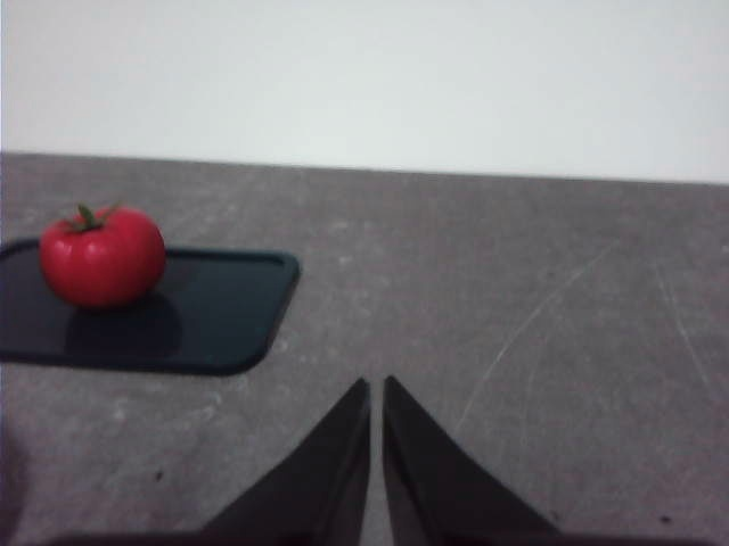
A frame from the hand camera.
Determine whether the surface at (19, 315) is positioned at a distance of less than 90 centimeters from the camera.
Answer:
Yes
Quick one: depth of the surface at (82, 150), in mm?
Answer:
About 731 millimeters
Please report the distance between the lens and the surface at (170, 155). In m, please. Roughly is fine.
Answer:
About 0.73 meters
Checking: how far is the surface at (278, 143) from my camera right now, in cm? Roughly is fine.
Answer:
About 71 centimeters
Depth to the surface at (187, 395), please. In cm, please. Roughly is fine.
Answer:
About 31 centimeters
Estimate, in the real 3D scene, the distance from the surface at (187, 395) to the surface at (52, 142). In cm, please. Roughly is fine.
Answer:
About 60 centimeters
